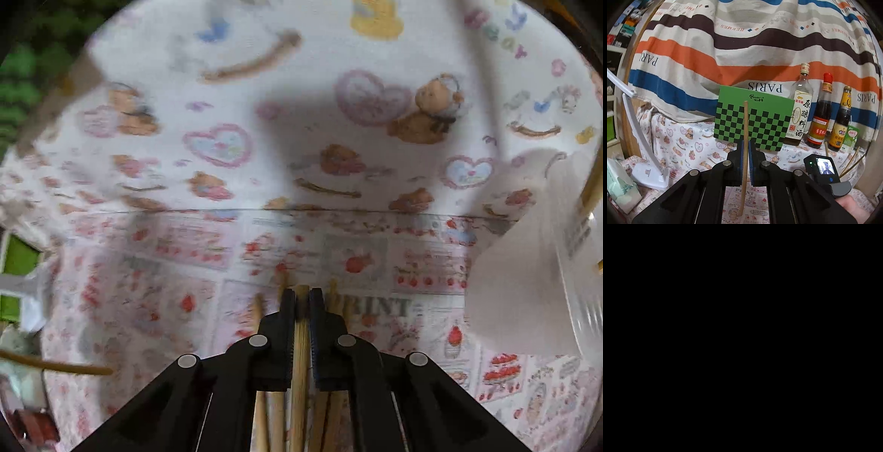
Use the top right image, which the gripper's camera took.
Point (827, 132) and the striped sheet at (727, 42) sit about 49.6 cm from each other.
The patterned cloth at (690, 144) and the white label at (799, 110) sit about 34.9 cm from each other.
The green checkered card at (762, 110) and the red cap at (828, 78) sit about 26.7 cm from each other.
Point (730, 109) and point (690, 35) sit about 26.7 cm from each other.
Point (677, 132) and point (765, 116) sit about 28.1 cm from each other.
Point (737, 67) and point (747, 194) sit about 37.1 cm from each other.
